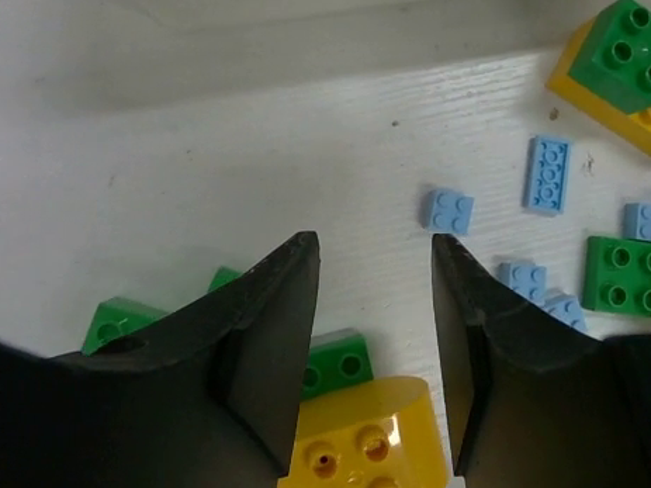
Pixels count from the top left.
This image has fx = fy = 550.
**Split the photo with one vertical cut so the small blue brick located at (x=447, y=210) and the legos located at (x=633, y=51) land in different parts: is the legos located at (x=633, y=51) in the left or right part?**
right

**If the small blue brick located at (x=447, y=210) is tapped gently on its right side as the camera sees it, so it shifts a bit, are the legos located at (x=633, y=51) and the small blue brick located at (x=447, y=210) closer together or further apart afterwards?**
further apart

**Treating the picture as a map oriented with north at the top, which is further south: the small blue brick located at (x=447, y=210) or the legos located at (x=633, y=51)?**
the small blue brick

